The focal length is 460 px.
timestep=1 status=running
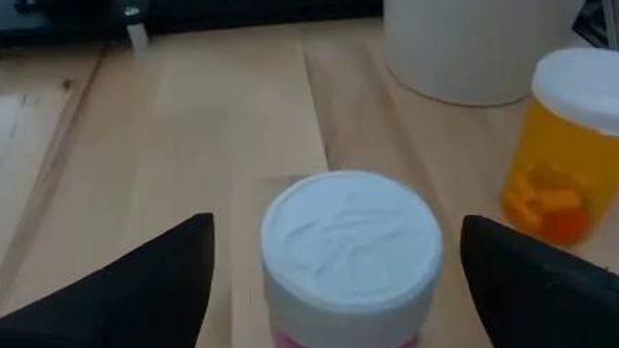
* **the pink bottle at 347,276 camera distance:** 8.9 centimetres.
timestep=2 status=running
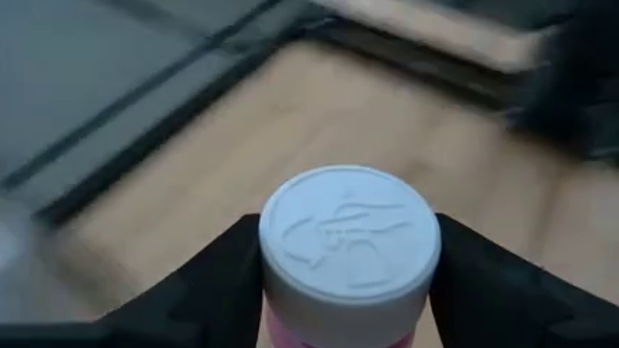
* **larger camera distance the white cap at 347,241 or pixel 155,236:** Pixel 155,236.
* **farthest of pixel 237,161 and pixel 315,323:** Pixel 237,161.
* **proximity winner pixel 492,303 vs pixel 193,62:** Pixel 492,303.
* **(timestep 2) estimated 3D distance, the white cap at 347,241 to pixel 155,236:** 39.2 centimetres.
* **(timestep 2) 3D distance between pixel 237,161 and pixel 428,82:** 27.3 centimetres.
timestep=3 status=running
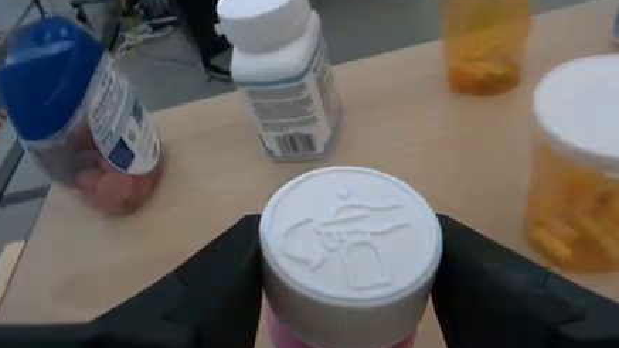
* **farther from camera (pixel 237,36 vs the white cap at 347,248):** Pixel 237,36.
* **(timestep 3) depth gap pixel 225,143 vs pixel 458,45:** 4.3 centimetres.
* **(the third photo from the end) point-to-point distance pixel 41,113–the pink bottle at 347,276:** 25.2 centimetres.
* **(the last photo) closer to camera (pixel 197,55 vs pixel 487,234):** Pixel 487,234.
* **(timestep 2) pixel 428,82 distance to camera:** 59.9 centimetres.
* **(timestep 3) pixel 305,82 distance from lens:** 20.4 centimetres.
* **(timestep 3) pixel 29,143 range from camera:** 19.9 centimetres.
